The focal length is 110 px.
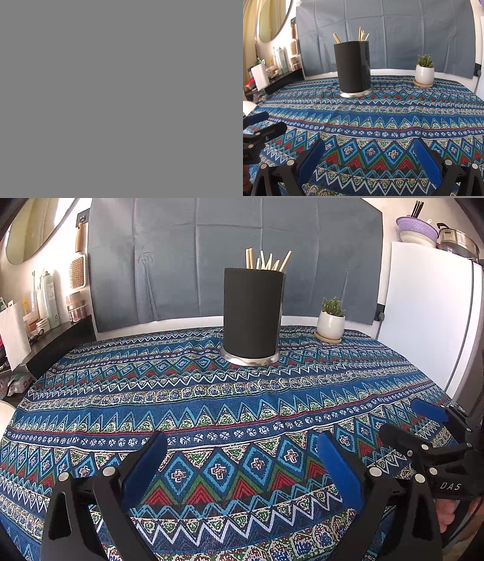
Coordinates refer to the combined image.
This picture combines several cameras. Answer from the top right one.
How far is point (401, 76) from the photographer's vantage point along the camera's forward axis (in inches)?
19.07

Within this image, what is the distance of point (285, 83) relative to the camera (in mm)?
569

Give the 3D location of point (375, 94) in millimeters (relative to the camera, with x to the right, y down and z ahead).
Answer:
(35, -10, 334)

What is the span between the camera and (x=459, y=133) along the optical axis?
6.03 inches

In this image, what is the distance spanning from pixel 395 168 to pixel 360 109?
0.17 meters

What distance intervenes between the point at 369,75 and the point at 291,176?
32.1 cm

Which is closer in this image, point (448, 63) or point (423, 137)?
point (423, 137)

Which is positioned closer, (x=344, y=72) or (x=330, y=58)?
(x=344, y=72)

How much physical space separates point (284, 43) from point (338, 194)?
0.98m

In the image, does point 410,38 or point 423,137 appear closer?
point 423,137

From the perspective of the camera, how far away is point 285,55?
675 mm

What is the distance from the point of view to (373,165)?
0.13 metres

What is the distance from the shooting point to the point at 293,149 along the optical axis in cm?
16.4

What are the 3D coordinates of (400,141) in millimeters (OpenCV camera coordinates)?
(61, 72, 168)

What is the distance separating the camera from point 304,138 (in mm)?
191

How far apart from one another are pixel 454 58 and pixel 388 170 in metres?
0.68

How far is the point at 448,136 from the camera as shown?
154mm
